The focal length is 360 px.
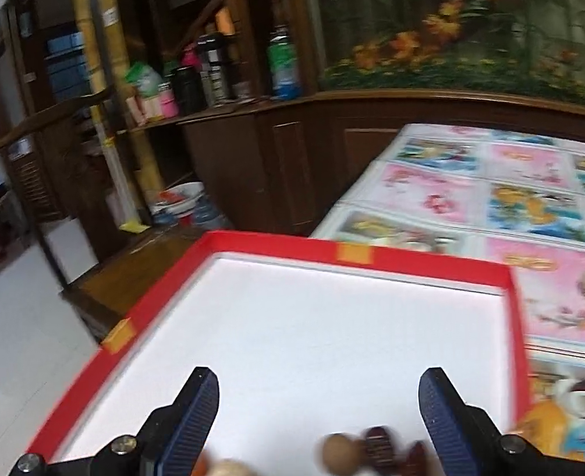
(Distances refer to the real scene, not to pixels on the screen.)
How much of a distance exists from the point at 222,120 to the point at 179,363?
140.8 centimetres

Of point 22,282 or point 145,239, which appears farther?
point 22,282

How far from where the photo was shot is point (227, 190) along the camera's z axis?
169.5cm

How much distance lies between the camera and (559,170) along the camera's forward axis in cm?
43.5

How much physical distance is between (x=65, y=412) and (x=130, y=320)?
0.08 m

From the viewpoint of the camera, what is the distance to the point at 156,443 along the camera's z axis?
0.07 meters

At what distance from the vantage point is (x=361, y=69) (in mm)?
1335

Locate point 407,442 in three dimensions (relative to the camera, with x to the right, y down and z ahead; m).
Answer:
(0.060, 0.107, 0.160)

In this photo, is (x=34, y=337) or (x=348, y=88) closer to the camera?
(x=348, y=88)

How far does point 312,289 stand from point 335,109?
1266 millimetres

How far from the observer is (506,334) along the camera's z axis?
0.21m

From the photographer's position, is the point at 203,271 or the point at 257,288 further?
the point at 203,271

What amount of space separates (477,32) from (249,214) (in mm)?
1280

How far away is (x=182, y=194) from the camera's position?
1835 millimetres

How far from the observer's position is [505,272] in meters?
0.23

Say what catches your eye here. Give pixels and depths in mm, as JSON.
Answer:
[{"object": "red box", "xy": [362, 256], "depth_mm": 280}]

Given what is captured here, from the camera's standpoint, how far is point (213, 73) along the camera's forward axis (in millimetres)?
1649

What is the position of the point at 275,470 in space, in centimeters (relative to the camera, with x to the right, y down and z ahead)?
(-1.1, 11.8, 15.7)
